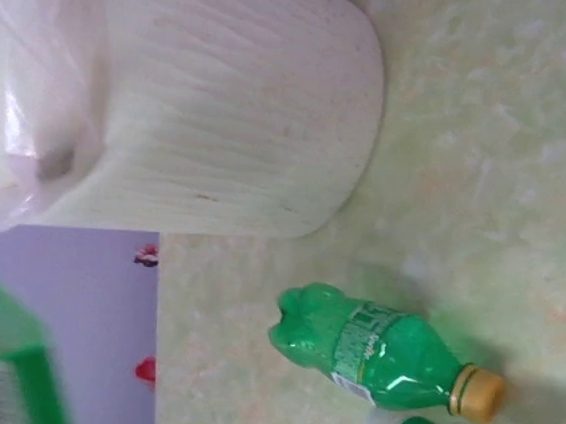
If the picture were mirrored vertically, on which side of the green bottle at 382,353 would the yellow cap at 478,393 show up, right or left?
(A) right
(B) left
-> A
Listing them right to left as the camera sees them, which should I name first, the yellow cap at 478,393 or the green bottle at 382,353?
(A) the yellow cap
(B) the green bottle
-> A
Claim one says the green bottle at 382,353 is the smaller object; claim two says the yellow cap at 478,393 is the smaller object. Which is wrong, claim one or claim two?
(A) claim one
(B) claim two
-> A
